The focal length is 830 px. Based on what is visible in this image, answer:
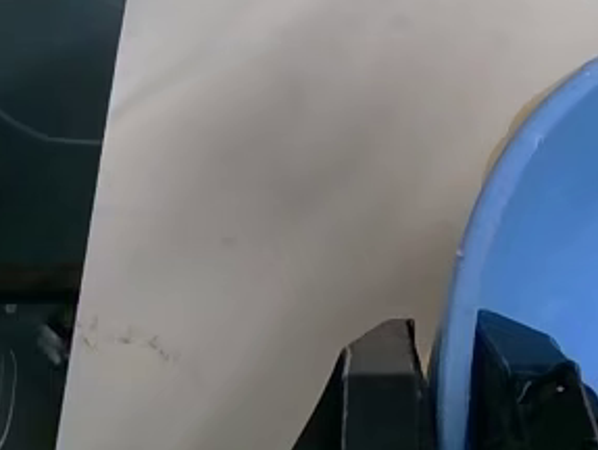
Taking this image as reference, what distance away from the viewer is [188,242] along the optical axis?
31.0cm

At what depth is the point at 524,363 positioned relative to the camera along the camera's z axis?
0.07 metres

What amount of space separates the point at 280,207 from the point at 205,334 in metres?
0.06

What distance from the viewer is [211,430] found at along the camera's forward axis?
0.27 m

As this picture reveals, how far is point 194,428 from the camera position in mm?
270

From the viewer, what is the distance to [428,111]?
346mm

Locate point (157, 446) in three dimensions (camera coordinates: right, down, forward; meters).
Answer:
(-0.045, 0.071, 0.266)

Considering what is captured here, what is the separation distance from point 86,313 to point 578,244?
0.21m

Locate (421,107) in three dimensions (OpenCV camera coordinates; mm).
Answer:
(52, -50, 347)

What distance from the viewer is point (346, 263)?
303 mm

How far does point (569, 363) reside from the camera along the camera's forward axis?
7.4 cm

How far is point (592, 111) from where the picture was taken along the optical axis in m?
0.10

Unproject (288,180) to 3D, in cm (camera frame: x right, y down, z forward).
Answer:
(-0.3, -1.7, 32.4)

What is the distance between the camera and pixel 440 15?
37.7 centimetres
